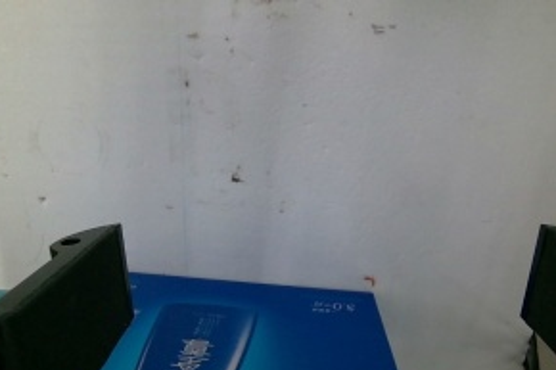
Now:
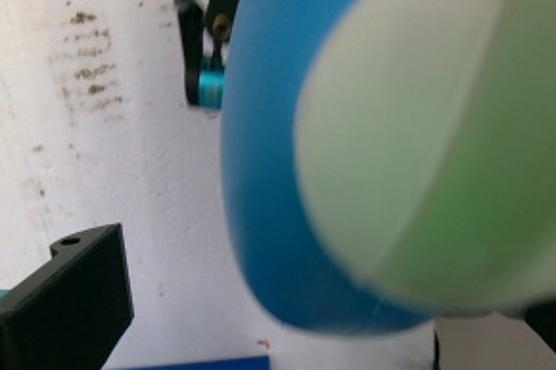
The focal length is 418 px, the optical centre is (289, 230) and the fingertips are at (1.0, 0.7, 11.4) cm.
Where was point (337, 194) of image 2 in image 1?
out of view
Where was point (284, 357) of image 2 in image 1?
[388, 297]
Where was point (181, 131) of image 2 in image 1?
[343, 41]
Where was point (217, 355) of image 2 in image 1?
[324, 283]
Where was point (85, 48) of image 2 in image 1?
out of view
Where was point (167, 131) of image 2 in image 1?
[329, 39]
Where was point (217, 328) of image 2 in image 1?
[329, 256]
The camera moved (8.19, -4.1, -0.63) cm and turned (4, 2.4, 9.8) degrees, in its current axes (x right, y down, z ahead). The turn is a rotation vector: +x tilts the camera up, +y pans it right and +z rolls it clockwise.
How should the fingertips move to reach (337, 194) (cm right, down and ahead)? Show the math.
Same point in image 1: out of view, so can't triangulate
Estimated depth ~ 8.2 cm
Right of the camera = (x - centre x) * depth / focal length = (337 - 289) * 8.2 / 418 = 0.9 cm
Down from the camera = (y - centre y) * depth / focal length = (194 - 230) * 8.2 / 418 = -0.7 cm
From the fingertips = (right, down, depth) - fingertips = (0.9, -0.7, 8.2) - (1.0, 0.7, 11.4) = (-0.1, -1.4, -3.2) cm
Between the fingers? no
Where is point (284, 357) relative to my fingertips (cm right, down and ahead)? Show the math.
Same point in image 1: (388, 297)
Lens distortion: small
Without the rotation = (388, 297) rotated by (-4, -2.4, -9.8) degrees = (383, 310)
Parallax in x = 383 - 284 = 99 px
Pixels from centre = 383 - 289 = 94 px
Depth = (focal length * move right - pixels from centre * move ahead) / parallax = (418 * 8.19 - 94 * (-0.63)) / 99 = (3423.42 - (-59.22)) / 99 = 3482.64 / 99 = 35.2 cm
Right of the camera = (x - centre x) * depth / focal length = (284 - 289) * 35.2 / 418 = -0.4 cm
Down from the camera = (y - centre y) * depth / focal length = (357 - 230) * 35.2 / 418 = 10.7 cm
From the fingertips = (right, down, depth) - fingertips = (-0.4, 10.7, 35.2) - (1.0, 0.7, 11.4) = (-1.4, 10.0, 23.8) cm
Between the fingers? no
